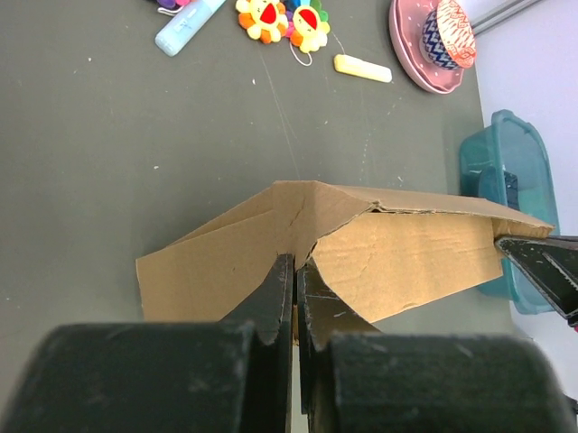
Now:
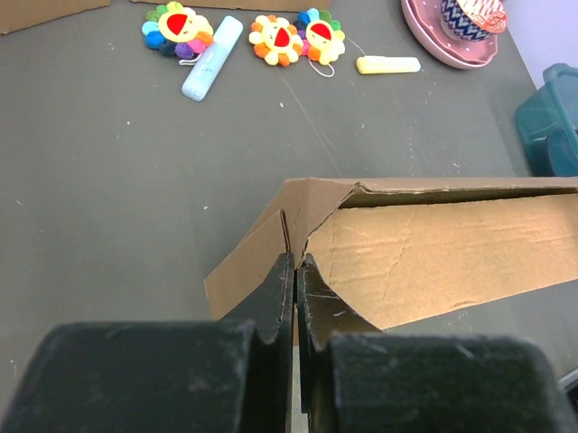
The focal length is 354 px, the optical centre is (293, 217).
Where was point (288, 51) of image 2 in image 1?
[272, 29]
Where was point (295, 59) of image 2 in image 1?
[277, 40]
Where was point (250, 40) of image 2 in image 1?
[237, 6]
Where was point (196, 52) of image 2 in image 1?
[178, 4]
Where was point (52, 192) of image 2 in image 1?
out of view
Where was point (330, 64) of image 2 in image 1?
[309, 53]
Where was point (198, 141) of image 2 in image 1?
[161, 97]
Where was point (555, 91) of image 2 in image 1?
[497, 133]
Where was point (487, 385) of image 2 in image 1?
on the gripper
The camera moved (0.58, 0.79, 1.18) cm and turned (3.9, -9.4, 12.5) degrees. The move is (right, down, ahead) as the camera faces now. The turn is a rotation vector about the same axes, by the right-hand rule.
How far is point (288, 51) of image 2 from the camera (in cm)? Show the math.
Same point in image 1: (272, 29)
Lens distortion: small
Without the rotation = (272, 29) rotated by (-3.9, 9.4, -12.5) degrees = (293, 62)
Shift in y = 62 - 51 = 11 px
Pixels from centre = 62 - 217 = -155 px
Depth = (focal length * move down - pixels from centre * move ahead) / shift = (354 * 0.79 - (-155) * 1.18) / 11 = (279.66 - (-182.9)) / 11 = 462.56 / 11 = 42.1 cm
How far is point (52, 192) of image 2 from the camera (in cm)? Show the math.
Same point in image 1: out of view, so can't triangulate
Depth by eye ~ 28.3 cm
